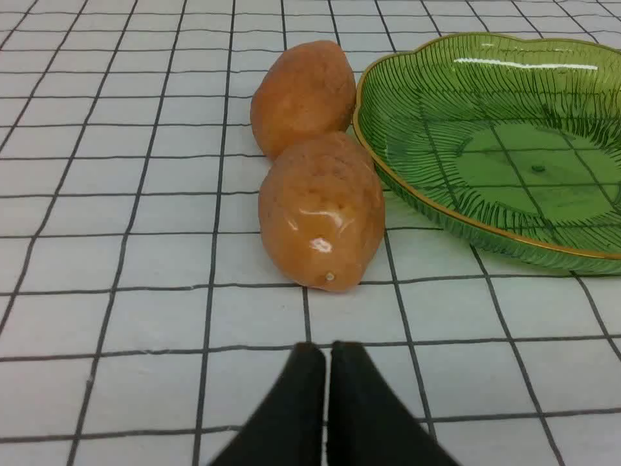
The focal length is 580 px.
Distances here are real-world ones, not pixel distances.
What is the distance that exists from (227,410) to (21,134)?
25.4 centimetres

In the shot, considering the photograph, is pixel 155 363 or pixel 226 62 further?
pixel 226 62

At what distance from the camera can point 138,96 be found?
0.43m

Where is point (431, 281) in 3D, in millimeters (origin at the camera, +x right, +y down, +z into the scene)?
(63, 25, 302)

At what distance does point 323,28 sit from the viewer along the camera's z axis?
21.28 inches

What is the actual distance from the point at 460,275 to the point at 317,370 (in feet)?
0.72

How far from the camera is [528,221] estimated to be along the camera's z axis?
1.115 ft

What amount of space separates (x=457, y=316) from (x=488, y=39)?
0.786 feet

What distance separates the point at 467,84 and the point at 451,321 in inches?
8.57

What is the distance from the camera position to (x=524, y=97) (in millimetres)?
438

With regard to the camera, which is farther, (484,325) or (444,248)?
(444,248)

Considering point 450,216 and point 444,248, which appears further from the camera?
point 444,248

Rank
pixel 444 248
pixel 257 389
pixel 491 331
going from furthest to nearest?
pixel 444 248
pixel 491 331
pixel 257 389

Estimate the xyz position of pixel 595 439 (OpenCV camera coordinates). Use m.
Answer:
(0.118, 0.086, 0.242)

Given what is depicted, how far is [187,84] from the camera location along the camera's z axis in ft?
1.47

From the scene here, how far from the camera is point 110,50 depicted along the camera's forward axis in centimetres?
48.8

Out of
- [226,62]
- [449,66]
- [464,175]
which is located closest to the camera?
[464,175]

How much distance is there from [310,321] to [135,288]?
0.09 meters

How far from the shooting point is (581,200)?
358mm

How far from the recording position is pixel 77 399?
244mm

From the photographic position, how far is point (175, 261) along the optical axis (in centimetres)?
30.7

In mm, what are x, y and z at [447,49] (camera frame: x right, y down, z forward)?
(100, -133, 426)

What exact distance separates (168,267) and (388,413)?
0.23 m
